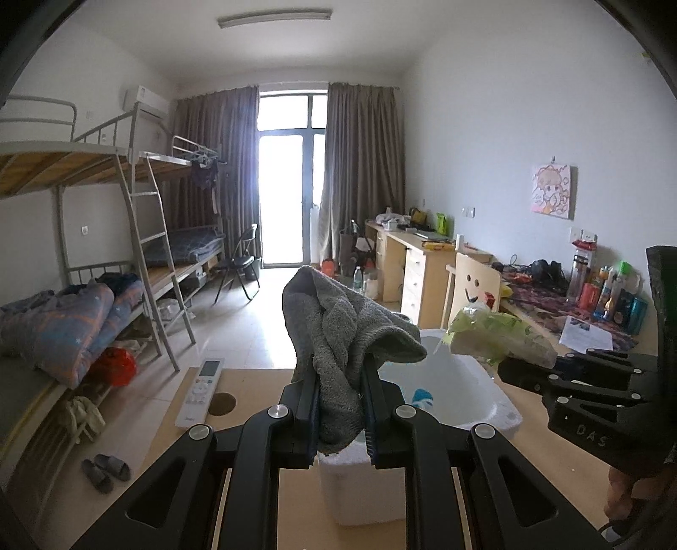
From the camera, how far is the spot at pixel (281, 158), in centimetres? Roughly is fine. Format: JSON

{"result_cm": 316}

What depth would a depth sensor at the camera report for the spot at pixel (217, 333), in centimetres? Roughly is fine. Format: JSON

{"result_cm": 198}

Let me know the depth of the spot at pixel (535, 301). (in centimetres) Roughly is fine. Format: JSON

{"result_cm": 82}

